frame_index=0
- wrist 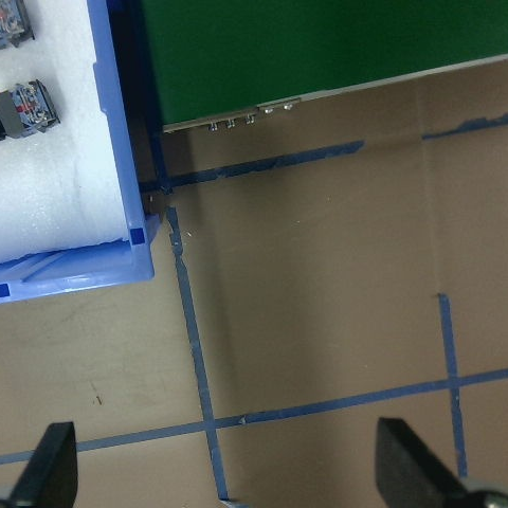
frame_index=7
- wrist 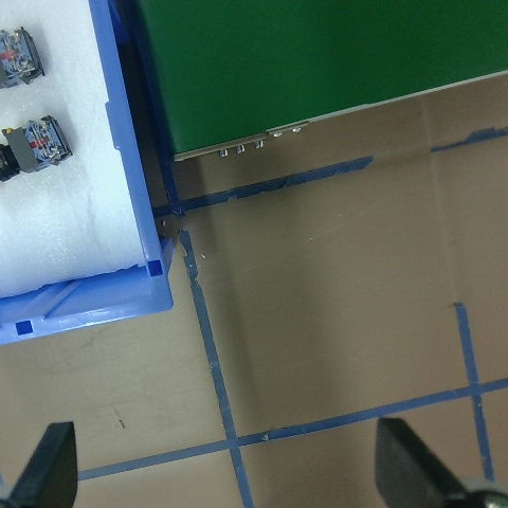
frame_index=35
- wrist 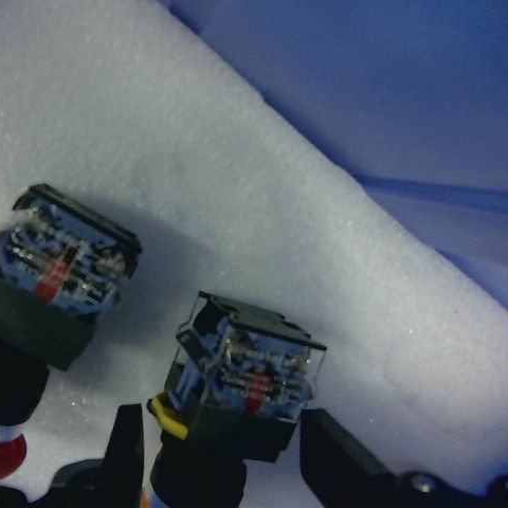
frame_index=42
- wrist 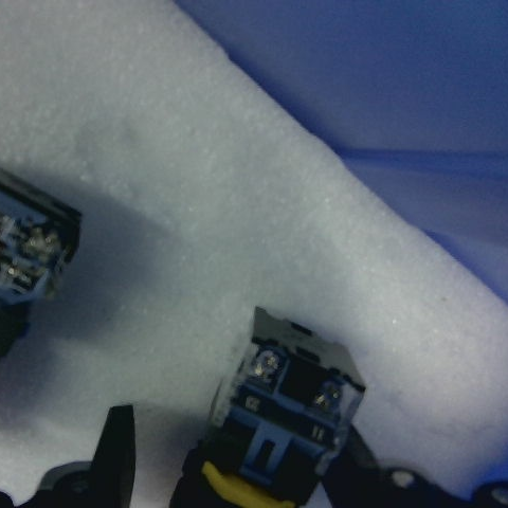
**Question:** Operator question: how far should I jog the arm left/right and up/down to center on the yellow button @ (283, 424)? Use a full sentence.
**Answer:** Aligning the claw with the yellow button @ (283, 424) in the end effector's frame takes 0.013 m right and 0.019 m up.

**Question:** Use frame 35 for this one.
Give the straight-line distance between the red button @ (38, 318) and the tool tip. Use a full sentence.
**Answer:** From the end effector fingertips to the red button @ (38, 318) it is 0.072 m.

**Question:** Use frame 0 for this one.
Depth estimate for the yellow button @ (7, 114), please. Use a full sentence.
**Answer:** Relative to the camera, the yellow button @ (7, 114) sits at a depth of 0.391 m.

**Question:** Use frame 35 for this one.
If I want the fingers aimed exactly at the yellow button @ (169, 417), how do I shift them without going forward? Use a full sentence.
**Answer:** To face the yellow button @ (169, 417) head-on, the hand should translate 0.016 m left and 0.012 m up.

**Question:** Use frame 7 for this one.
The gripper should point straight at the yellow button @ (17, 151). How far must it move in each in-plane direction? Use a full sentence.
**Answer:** The horizontal and vertical correction to target the yellow button @ (17, 151) is 0.148 m left and 0.114 m up.

